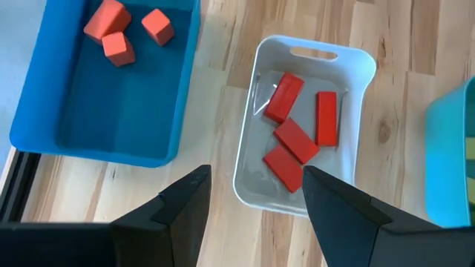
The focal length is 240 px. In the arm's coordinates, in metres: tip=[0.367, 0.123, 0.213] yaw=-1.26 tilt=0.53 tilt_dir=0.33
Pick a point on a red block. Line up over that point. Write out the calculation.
Red block: at (279, 160)
Spot straight below the gripper: (250, 179)
Offset right in the image ≈ 0.038 m
Offset up in the image ≈ 0.024 m
Image right, in the arm's axes = (cos(yaw), sin(yaw)) = (cos(-1.26), sin(-1.26)) = (0.306, -0.952)
Image up, in the arm's axes = (-sin(yaw), cos(yaw)) = (0.952, 0.306)
Move = offset right × image right + offset up × image up = 0.038 × (0.306, -0.952) + 0.024 × (0.952, 0.306) = (0.034, -0.029) m
New position = tip + move = (0.367, 0.123) + (0.034, -0.029) = (0.401, 0.094) m
Length of the move = √(0.034² + (-0.029)²) = 0.045 m
Lined up before moving (within 0.02 m)? 0.045 ≥ 0.02, so no
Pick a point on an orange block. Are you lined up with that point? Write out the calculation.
Orange block: at (111, 18)
Spot straight below the gripper: (250, 179)
Offset right in the image ≈ -0.189 m
Offset up in the image ≈ 0.219 m
Image right, in the arm's axes = (cos(yaw), sin(yaw)) = (cos(-1.26), sin(-1.26)) = (0.306, -0.952)
Image up, in the arm's axes = (-sin(yaw), cos(yaw)) = (0.952, 0.306)
Move = offset right × image right + offset up × image up = -0.189 × (0.306, -0.952) + 0.219 × (0.952, 0.306) = (0.151, 0.247) m
New position = tip + move = (0.367, 0.123) + (0.151, 0.247) = (0.518, 0.370) m
Length of the move = √(0.151² + 0.247²) = 0.289 m
Lined up (within 0.02 m)? 0.289 ≥ 0.02, so no
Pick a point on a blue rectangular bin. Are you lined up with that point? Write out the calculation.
Blue rectangular bin: at (101, 111)
Spot straight below the gripper: (250, 179)
Offset right in the image ≈ -0.211 m
Offset up in the image ≈ 0.097 m
Image right, in the arm's axes = (cos(yaw), sin(yaw)) = (cos(-1.26), sin(-1.26)) = (0.306, -0.952)
Image up, in the arm's axes = (-sin(yaw), cos(yaw)) = (0.952, 0.306)
Move = offset right × image right + offset up × image up = -0.211 × (0.306, -0.952) + 0.097 × (0.952, 0.306) = (0.028, 0.231) m
New position = tip + move = (0.367, 0.123) + (0.028, 0.231) = (0.395, 0.354) m
Length of the move = √(0.028² + 0.231²) = 0.233 m
Lined up (within 0.02 m)? 0.233 ≥ 0.02, so no
